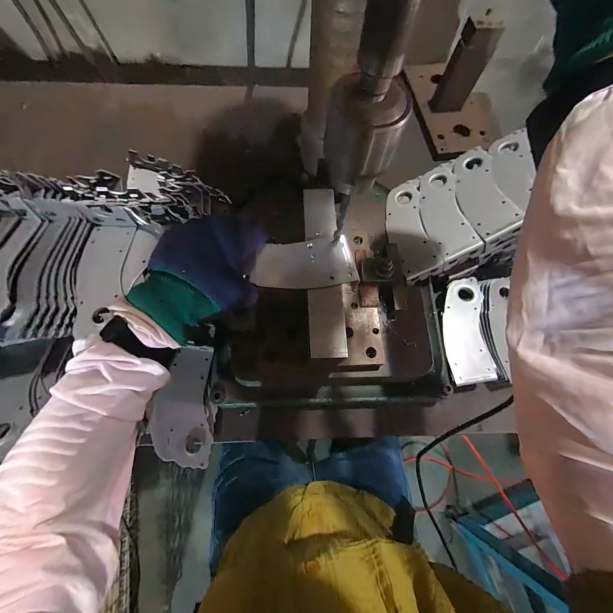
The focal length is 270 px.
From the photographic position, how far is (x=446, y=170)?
18.70 inches

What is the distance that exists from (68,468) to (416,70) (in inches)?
38.26

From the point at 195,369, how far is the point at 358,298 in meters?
0.28

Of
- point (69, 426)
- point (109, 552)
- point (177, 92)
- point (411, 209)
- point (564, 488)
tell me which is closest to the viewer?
point (564, 488)

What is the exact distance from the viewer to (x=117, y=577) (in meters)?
0.81

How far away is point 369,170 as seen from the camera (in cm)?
20.2

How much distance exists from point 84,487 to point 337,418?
0.32 metres

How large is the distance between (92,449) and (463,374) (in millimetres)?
461

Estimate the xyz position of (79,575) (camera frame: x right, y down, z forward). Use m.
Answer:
(-0.163, 0.193, 0.195)

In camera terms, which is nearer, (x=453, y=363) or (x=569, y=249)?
(x=569, y=249)

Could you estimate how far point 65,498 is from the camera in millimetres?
198

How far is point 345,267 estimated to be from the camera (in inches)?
12.36

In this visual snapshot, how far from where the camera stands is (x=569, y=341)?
0.584ft

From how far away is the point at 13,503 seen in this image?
0.607 ft

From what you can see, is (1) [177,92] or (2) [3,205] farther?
(1) [177,92]

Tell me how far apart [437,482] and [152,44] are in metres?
1.85

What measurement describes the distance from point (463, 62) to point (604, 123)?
0.57 metres

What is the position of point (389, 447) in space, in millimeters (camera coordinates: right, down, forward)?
(181, 309, 597)

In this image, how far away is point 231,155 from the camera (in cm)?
59.9

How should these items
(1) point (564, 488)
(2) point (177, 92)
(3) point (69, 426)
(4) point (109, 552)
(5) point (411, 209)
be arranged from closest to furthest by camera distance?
1. (1) point (564, 488)
2. (3) point (69, 426)
3. (4) point (109, 552)
4. (5) point (411, 209)
5. (2) point (177, 92)

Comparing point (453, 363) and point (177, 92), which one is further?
point (177, 92)

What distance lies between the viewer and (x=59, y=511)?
0.20 metres

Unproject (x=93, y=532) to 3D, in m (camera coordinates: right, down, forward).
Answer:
(-0.181, 0.192, 0.231)
